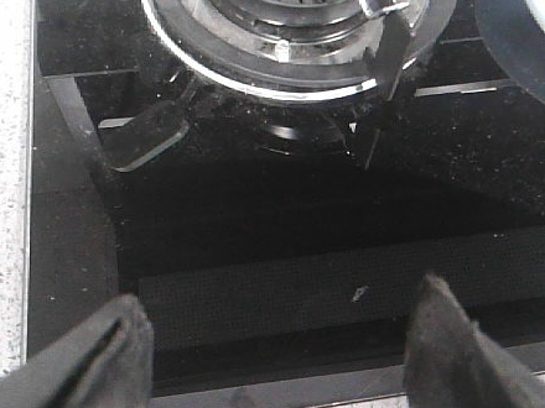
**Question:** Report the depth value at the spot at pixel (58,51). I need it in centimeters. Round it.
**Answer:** 34 cm.

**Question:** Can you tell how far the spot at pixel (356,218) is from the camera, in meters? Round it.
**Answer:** 0.30 m.

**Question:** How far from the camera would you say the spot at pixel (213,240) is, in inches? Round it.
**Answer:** 11 in.

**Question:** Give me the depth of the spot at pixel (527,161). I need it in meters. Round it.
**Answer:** 0.31 m.

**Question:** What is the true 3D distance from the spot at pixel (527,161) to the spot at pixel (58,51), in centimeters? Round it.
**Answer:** 26 cm.

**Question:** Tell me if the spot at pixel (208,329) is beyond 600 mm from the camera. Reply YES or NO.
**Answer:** NO.

